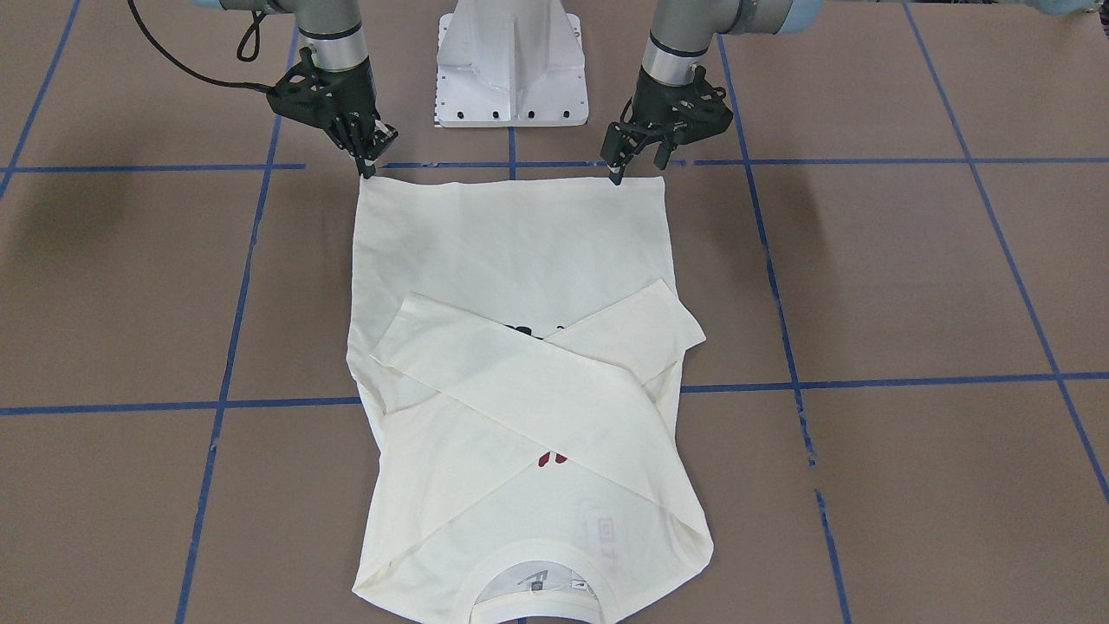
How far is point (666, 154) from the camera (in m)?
0.893
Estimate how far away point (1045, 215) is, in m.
1.010
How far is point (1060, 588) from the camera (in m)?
0.758
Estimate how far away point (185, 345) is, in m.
0.845
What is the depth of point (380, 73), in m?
1.068
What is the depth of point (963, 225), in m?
0.997
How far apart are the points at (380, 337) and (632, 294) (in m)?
0.376
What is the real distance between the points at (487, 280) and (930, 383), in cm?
67.1
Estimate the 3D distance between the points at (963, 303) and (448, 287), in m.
0.796
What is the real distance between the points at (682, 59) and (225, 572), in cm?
82.9
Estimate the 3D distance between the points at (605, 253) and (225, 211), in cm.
59.5
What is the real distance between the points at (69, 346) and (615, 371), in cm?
76.6
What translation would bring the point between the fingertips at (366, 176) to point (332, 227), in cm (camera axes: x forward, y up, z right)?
2.5, -7.4, -6.2
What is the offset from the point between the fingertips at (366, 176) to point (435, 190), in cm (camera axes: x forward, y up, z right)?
5.8, -0.9, 9.2
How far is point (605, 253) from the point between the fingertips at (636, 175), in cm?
12.7
